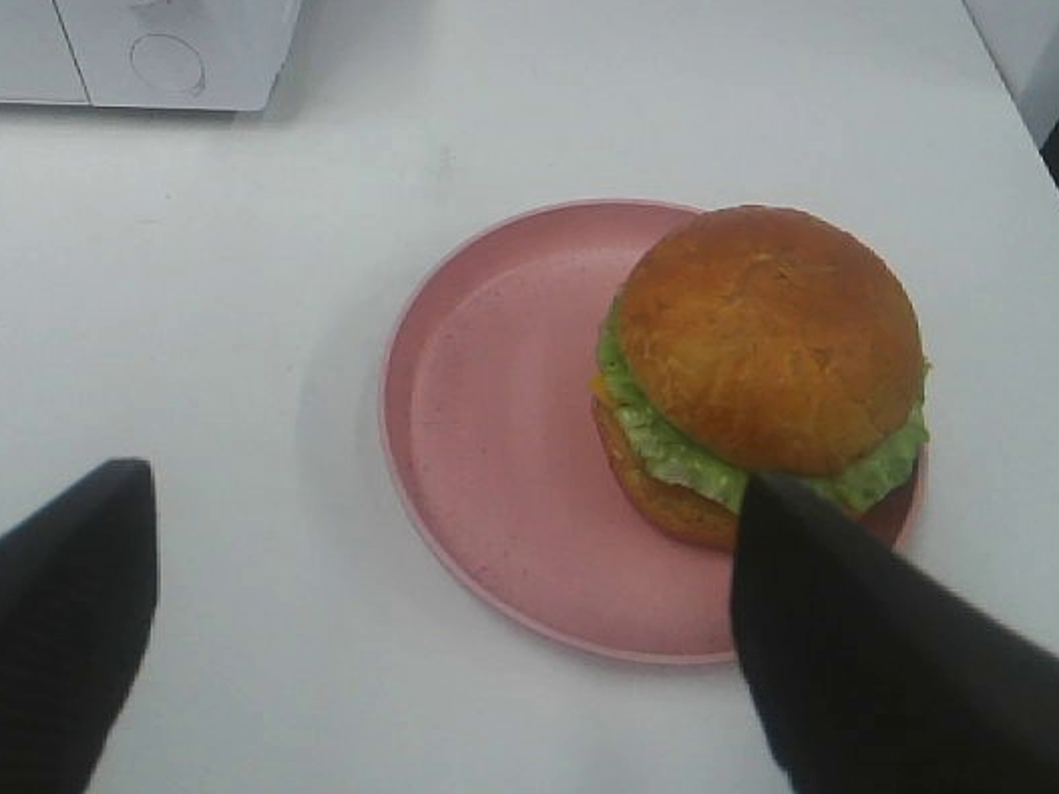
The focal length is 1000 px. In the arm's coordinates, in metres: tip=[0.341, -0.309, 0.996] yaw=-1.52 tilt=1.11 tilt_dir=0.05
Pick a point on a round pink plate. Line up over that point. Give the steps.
Round pink plate: at (489, 413)
Spot straight below the gripper: below the image
Gap right in the image ≈ 0.017 m
Gap up in the image ≈ 0.178 m
Image right, in the arm's axes = (cos(yaw), sin(yaw)) = (cos(-1.52), sin(-1.52)) = (0.051, -0.999)
Image up, in the arm's axes = (-sin(yaw), cos(yaw)) = (0.999, 0.051)
Move = gap right · image right + gap up · image up = 0.017 · (0.051, -0.999) + 0.178 · (0.999, 0.051) = (0.179, -0.008) m
Target = tip + move = (0.341, -0.309) + (0.179, -0.008) = (0.520, -0.317) m
Distance to move = √(0.179² + (-0.008)²) = 0.179 m
Already lined up (within 0.02 m)? 0.179 ≥ 0.02, so no
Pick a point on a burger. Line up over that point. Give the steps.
Burger: at (760, 362)
Spot straight below the gripper: below the image
Gap right in the image ≈ 0.097 m
Gap up in the image ≈ 0.133 m
Image right, in the arm's axes = (cos(yaw), sin(yaw)) = (cos(-1.52), sin(-1.52)) = (0.051, -0.999)
Image up, in the arm's axes = (-sin(yaw), cos(yaw)) = (0.999, 0.051)
Move = gap right · image right + gap up · image up = 0.097 · (0.051, -0.999) + 0.133 · (0.999, 0.051) = (0.138, -0.090) m
Target = tip + move = (0.341, -0.309) + (0.138, -0.090) = (0.479, -0.399) m
Distance to move = √(0.138² + (-0.090)²) = 0.165 m
Already lined up (within 0.02 m)? 0.165 ≥ 0.02, so no
